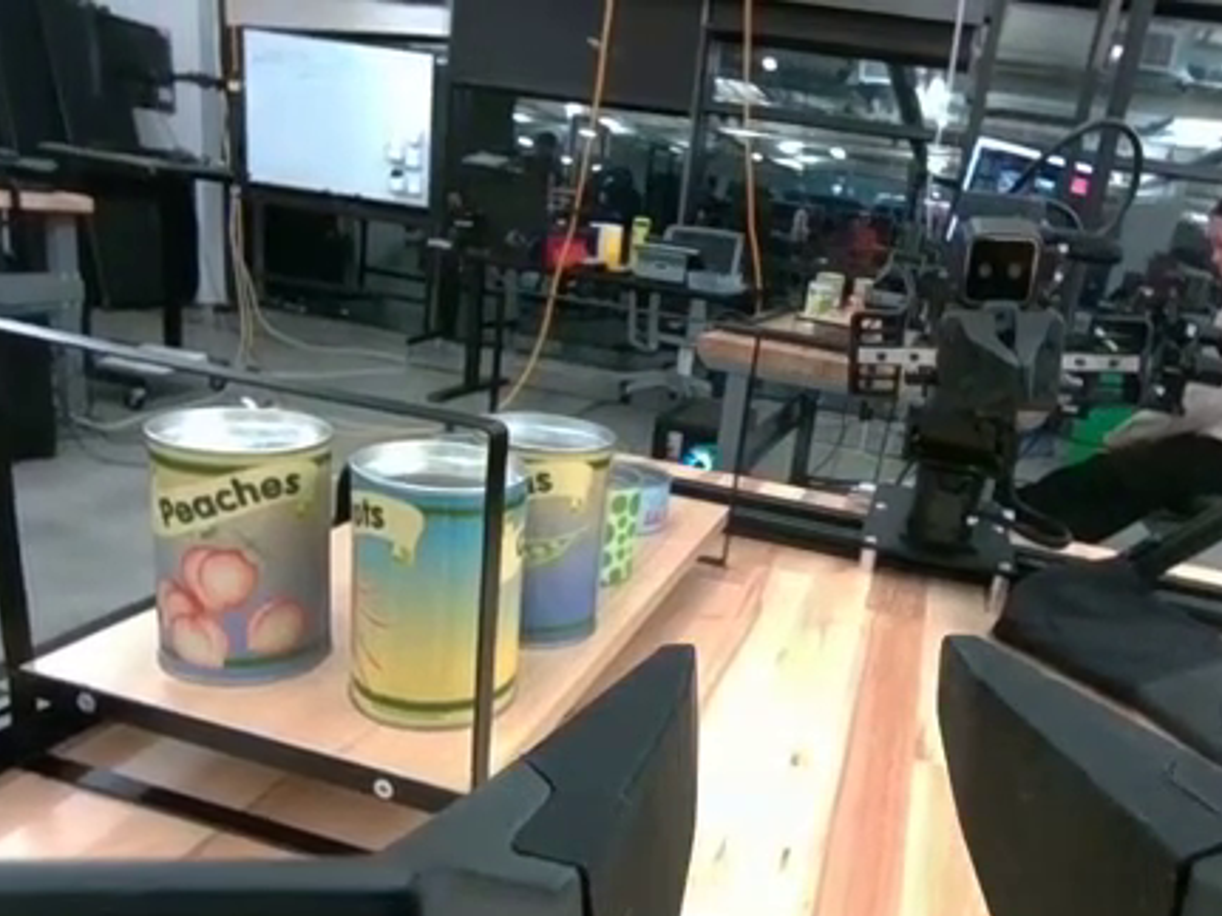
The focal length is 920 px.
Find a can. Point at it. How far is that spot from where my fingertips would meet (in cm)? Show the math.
Where the fingertips would meet: at (816, 681), depth: about 11.0 cm
Can: at (242, 458), depth: about 34.4 cm
Forward = object depth - fingertip depth = 34.4 - 11.0 = 23.4 cm
Right of the fingertips: about -19.4 cm
Down from the fingertips: about -4.3 cm
Total distance = sqrt(forward^2 + right^2 + down^2) = sqrt(23.4^2 + (-19.4)^2 + (-4.3)^2) = 30.7 cm
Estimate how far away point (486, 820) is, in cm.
6.4
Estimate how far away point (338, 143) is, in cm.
305.5
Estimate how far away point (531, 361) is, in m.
3.596
